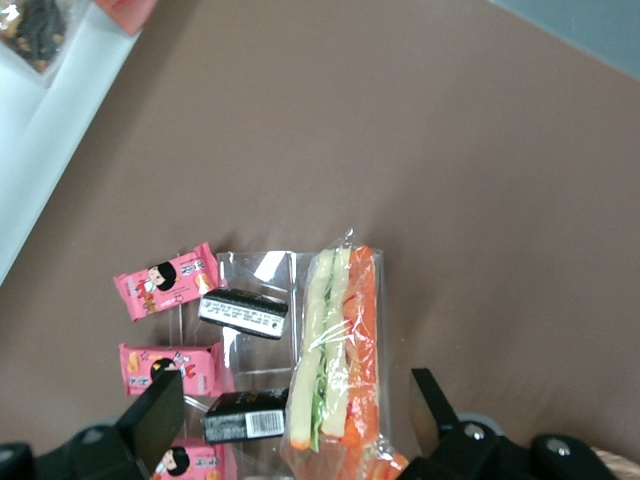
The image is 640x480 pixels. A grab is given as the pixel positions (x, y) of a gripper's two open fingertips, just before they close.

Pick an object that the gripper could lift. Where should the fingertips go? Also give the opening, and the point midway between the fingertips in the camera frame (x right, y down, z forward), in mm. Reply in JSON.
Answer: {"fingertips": [[245, 337], [258, 281]], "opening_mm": 53, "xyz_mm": [-67, 64, 357]}

